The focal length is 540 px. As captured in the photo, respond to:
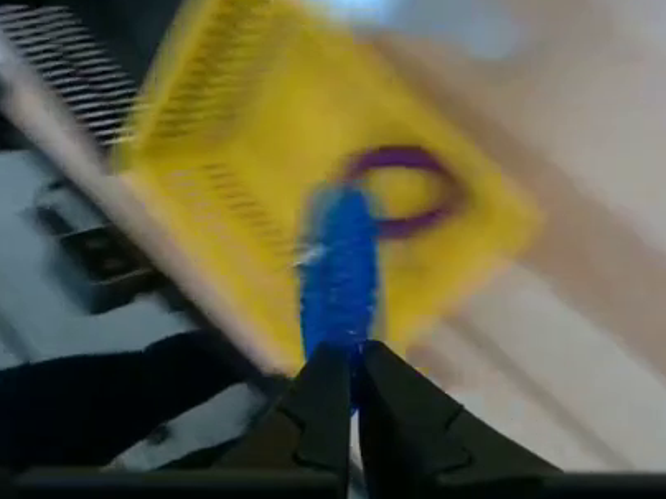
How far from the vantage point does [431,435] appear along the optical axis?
0.07 metres

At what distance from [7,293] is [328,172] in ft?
6.58

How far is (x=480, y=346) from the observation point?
251 millimetres

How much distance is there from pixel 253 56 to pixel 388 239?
4.25 inches

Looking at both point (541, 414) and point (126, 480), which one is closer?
point (126, 480)

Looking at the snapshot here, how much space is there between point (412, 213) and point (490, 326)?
62mm

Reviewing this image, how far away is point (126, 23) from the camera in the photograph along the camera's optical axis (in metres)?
0.31

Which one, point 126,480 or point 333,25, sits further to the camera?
point 333,25

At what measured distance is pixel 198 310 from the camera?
0.33 metres

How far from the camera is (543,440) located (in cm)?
24.6

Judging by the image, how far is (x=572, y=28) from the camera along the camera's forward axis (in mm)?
211

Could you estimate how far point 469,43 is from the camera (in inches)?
8.98

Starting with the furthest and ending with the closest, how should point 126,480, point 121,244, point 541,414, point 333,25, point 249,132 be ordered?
point 121,244, point 249,132, point 541,414, point 333,25, point 126,480

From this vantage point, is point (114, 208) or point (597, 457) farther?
point (114, 208)

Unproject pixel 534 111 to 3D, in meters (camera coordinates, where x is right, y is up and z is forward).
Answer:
(0.081, 0.055, 0.222)

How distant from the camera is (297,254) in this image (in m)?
0.28

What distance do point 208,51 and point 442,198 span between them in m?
0.12

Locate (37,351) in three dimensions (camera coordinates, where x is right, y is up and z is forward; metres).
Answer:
(-1.077, -0.371, 1.867)

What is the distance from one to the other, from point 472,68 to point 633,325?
123 millimetres

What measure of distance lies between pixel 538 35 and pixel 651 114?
52 mm

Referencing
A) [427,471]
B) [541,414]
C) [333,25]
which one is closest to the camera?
[427,471]

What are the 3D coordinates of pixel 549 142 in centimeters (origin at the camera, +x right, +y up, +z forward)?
(8.6, 4.3, 22.2)

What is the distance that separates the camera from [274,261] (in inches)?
10.48
